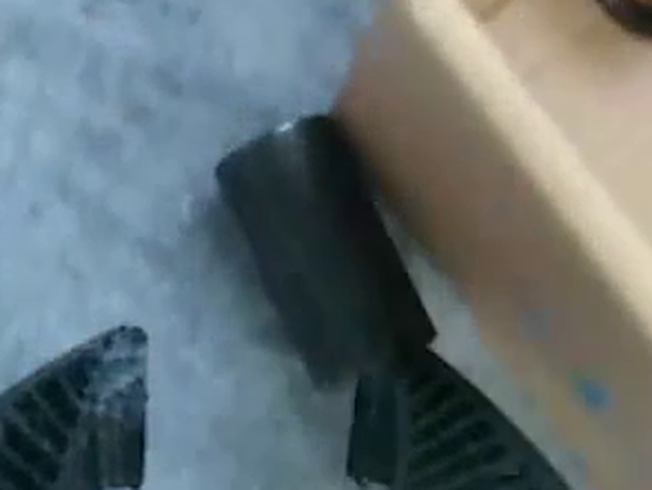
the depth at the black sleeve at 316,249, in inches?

5.2 in

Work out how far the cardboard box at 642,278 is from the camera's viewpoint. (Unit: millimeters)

96 mm

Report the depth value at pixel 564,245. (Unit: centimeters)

10.1 cm

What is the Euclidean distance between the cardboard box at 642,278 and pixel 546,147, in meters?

0.015 m

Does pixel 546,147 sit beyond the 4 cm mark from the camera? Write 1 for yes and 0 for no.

1

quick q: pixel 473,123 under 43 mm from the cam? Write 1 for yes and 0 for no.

0

